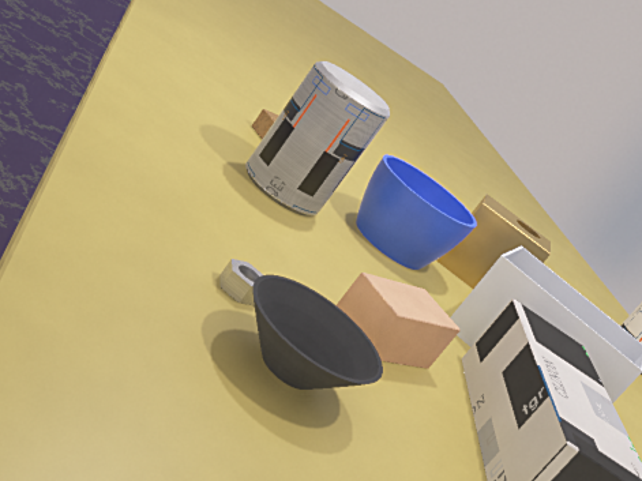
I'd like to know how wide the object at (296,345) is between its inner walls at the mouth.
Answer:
3.2 inches.
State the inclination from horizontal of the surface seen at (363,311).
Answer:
90°.
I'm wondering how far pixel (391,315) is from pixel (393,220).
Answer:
8.3 inches.
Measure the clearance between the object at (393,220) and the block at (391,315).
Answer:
5.0 inches.
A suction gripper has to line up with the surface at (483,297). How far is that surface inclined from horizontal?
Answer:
90°.
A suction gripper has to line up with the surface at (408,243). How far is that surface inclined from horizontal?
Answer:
73°.
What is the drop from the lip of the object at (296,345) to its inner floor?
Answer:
1.1 inches.
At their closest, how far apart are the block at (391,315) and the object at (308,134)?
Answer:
5.1 inches.
